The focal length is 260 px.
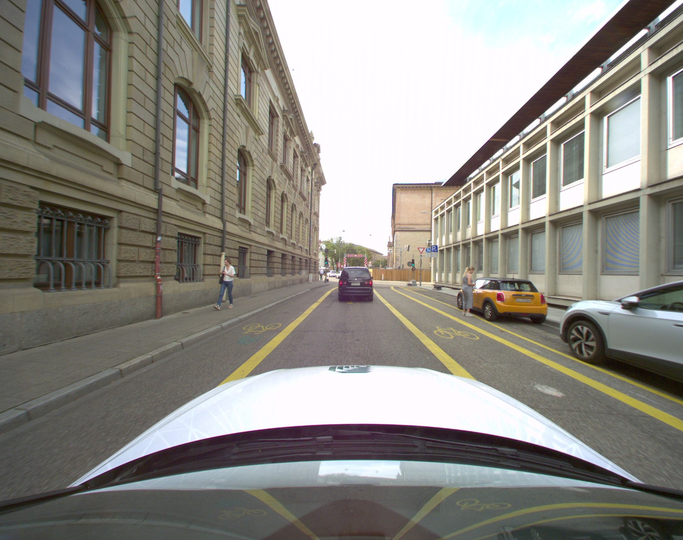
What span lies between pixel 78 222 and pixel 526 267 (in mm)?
17350

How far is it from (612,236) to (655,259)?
1.85 meters

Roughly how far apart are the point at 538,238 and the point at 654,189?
545 cm

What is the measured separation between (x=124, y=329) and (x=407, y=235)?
154 feet

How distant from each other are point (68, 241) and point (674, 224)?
15646 millimetres

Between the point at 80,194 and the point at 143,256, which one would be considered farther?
the point at 143,256

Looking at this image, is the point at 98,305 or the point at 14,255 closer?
the point at 14,255

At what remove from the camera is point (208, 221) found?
31.5 ft

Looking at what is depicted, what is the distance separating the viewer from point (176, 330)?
590 cm

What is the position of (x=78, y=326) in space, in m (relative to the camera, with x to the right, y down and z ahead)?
(-5.28, 1.13, 5.03)

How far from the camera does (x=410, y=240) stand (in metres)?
48.8

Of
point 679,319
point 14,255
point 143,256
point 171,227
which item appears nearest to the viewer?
point 679,319

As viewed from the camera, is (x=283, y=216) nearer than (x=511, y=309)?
No

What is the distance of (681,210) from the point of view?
7.63 meters

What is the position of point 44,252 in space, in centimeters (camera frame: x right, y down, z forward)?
(-542, -27, 459)

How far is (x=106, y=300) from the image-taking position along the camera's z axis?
563 cm

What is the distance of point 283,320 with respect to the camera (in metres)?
7.87

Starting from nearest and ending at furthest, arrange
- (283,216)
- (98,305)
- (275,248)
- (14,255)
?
(14,255) < (98,305) < (275,248) < (283,216)

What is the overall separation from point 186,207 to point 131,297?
12.1 feet

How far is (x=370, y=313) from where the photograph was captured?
8.88 meters

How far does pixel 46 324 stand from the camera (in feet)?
14.8

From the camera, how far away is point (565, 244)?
11318 mm

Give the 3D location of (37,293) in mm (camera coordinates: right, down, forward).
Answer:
(-5311, 431, 4399)
